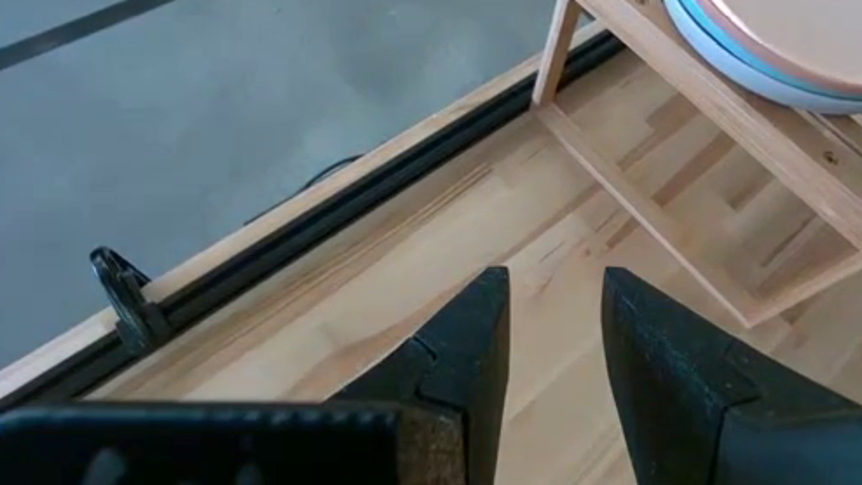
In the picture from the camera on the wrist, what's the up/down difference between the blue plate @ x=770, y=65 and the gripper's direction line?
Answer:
up: 1.9 cm
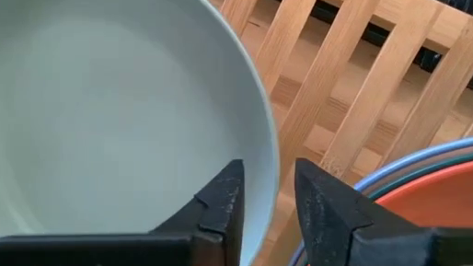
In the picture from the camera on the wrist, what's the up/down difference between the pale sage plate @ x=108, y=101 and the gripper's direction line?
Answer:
up: 0.8 cm
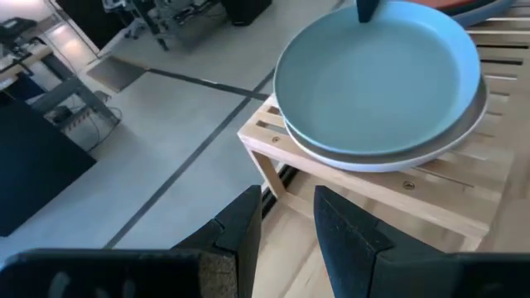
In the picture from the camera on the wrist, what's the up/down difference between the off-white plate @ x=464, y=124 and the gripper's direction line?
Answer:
up: 0.3 cm
